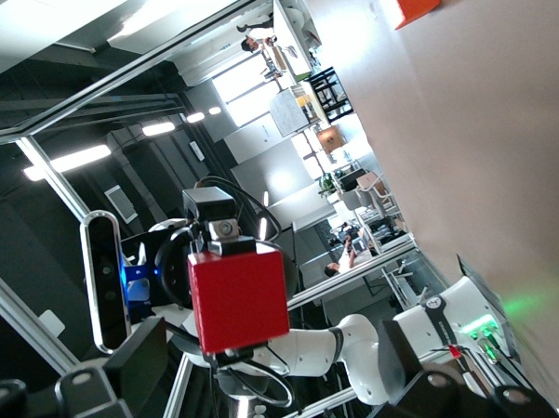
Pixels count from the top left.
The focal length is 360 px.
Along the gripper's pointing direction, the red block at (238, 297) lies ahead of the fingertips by 8 centimeters.
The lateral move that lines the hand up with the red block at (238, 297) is 3 centimeters to the left.
